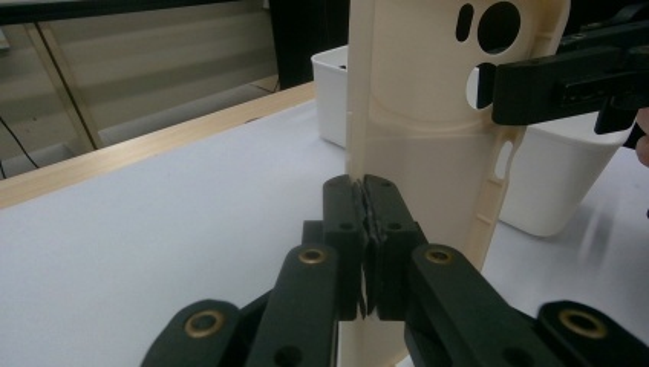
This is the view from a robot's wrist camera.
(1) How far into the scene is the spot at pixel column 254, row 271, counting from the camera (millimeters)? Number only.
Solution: 245
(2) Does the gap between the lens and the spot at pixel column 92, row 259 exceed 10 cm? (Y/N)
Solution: Y.
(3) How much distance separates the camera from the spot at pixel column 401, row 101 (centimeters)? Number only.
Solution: 11.1
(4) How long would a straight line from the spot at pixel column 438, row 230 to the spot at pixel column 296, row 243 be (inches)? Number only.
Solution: 5.4
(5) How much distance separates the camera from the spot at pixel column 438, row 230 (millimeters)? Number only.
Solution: 156
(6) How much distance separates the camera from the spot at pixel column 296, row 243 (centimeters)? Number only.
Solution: 26.6
